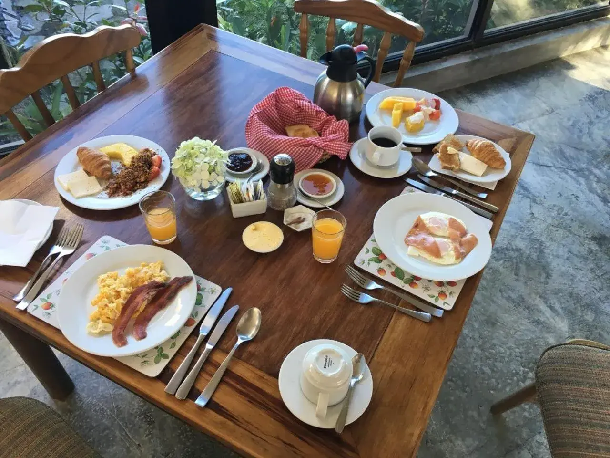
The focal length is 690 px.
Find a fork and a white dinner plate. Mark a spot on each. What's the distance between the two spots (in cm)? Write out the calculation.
Fork: pixel (402, 296), depth ~ 120.7 cm
White dinner plate: pixel (89, 289), depth ~ 117.1 cm
Difference in the image plane ~ 53.6 cm
Depth difference = 120.7 - 117.1 = 3.6 cm
Total distance = sqrt(difference in the image plane**2 + depth difference**2) = sqrt(53.6**2 + 3.6**2) = 53.7 cm
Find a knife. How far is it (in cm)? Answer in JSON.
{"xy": [200, 339], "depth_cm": 112.7}
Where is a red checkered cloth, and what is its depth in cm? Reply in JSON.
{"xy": [292, 115], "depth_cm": 148.3}
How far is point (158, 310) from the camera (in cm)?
115.0
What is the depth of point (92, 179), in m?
1.34
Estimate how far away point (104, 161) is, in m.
1.36
